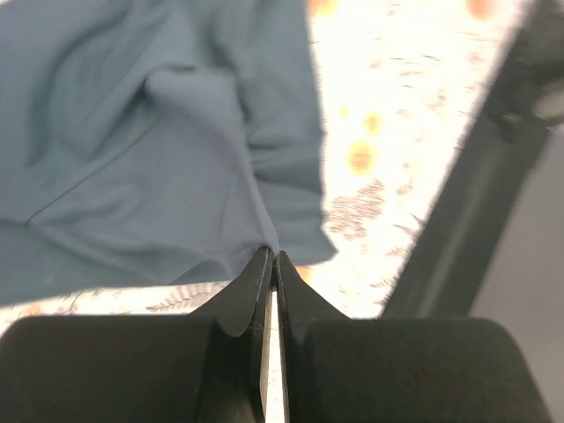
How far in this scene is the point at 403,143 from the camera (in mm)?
388

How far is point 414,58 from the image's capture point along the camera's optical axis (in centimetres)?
39.0

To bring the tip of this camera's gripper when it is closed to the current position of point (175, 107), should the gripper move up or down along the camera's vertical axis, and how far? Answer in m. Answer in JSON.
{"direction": "up", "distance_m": 0.109}

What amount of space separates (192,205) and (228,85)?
11.0 centimetres

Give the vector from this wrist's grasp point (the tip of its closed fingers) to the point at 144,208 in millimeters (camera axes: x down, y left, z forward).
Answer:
(-23, 110, 147)

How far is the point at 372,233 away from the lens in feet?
1.237

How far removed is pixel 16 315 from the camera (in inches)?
10.57

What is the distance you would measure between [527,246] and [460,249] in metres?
0.121

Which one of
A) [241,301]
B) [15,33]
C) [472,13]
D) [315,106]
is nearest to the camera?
[241,301]

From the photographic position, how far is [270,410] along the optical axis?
0.345 meters

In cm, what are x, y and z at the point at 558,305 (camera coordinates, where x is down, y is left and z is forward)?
(12.8, -40.2, 48.4)

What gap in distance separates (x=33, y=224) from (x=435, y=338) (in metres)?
0.315

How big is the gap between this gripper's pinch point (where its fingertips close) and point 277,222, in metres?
0.186

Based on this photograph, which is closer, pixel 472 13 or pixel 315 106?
pixel 315 106

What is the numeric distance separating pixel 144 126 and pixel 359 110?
0.711 feet

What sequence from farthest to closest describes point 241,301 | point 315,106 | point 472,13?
point 472,13, point 315,106, point 241,301

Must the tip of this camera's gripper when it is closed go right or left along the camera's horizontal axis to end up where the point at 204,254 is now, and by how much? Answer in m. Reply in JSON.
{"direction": "left", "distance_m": 0.061}

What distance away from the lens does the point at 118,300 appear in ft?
0.962

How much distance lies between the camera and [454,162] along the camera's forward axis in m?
0.414

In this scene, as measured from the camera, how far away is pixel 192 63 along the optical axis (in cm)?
30.0

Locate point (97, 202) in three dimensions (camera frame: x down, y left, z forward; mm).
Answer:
(-10, 147, 284)

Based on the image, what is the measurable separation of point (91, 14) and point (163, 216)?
0.172m

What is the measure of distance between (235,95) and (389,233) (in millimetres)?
219

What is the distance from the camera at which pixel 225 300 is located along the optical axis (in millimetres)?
89

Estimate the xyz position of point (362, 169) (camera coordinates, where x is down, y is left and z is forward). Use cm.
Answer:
(-4.8, -9.4, 37.1)

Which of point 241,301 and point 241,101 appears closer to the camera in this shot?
point 241,301
